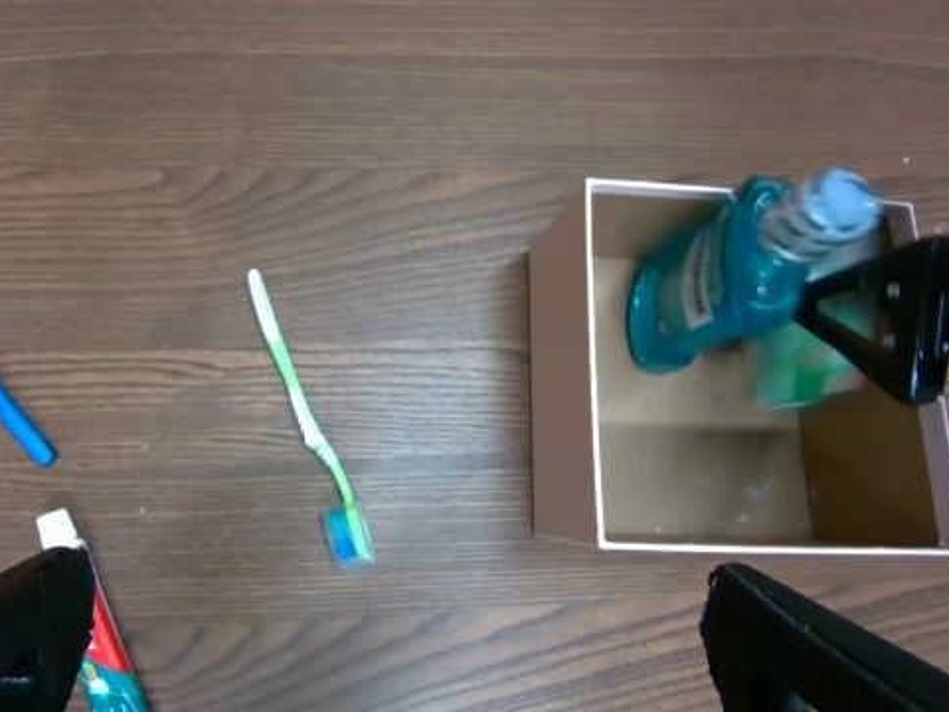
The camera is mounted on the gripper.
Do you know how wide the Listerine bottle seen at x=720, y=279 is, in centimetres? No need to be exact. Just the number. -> 6
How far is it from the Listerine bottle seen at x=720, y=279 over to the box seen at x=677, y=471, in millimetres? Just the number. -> 146
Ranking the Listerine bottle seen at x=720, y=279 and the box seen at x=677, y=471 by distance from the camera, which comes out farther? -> box
